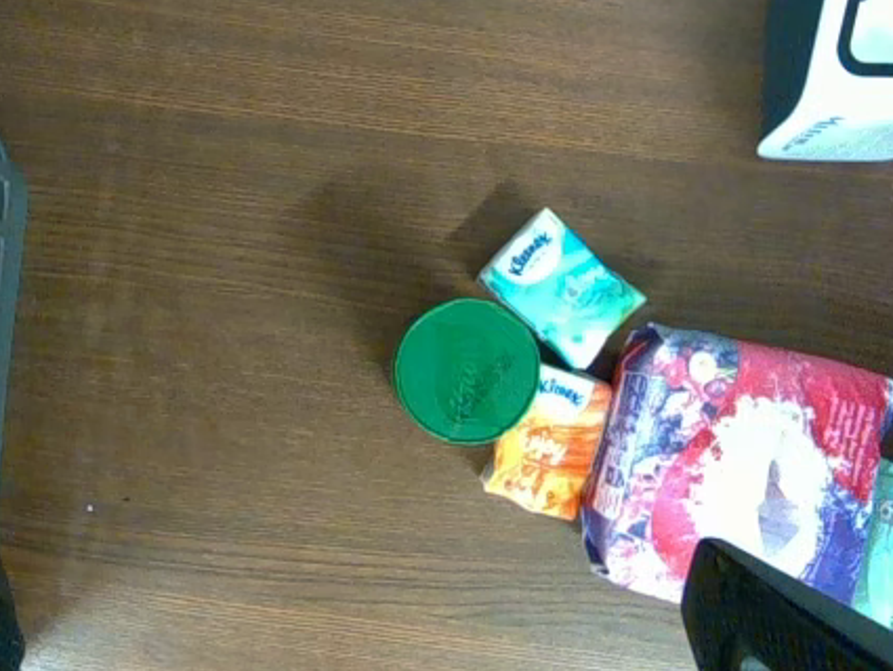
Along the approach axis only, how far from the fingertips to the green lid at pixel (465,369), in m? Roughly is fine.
approximately 0.20 m
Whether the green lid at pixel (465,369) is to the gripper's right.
yep
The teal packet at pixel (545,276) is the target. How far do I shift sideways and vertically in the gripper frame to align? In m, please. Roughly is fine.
right by 0.10 m; down by 0.06 m
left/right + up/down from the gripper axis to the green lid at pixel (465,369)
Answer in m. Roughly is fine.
right by 0.05 m; down by 0.08 m
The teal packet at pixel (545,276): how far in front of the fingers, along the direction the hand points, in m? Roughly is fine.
approximately 0.27 m
